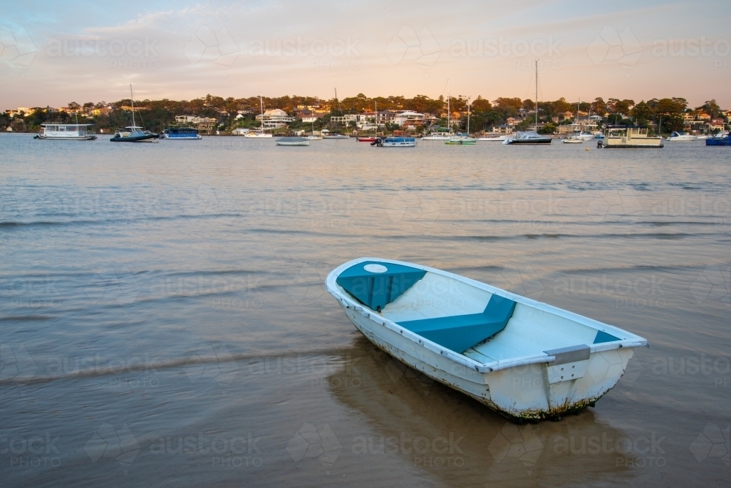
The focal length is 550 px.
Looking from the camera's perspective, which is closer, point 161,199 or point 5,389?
point 5,389

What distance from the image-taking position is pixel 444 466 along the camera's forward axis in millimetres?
4258

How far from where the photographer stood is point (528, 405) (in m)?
4.50

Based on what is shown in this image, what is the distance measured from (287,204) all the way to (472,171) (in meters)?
19.3

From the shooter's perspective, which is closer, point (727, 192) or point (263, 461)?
point (263, 461)

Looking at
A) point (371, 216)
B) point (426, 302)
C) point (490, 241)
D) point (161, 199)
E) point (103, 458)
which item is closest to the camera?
point (103, 458)

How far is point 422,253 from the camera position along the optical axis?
11172 mm

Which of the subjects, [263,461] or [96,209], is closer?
[263,461]

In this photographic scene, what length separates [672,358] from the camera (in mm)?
6086

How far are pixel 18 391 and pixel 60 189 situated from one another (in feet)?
61.7

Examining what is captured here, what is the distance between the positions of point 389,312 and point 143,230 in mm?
9049

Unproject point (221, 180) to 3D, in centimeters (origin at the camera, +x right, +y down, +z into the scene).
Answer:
(-708, -310, 2678)

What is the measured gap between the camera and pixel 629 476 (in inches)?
164

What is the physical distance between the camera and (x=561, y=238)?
12.8 m

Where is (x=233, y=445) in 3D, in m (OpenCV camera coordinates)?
(-1.09, 1.66, 4.50)

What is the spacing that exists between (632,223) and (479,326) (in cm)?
1114

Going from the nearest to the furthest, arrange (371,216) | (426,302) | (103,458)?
1. (103,458)
2. (426,302)
3. (371,216)

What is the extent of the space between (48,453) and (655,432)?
5.04 metres

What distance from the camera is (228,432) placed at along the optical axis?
15.4 feet

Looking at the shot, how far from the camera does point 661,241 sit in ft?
40.9

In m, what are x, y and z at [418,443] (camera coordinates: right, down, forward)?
(0.44, 1.66, 4.56)

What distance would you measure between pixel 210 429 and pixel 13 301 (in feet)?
16.5

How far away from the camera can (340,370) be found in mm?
5891
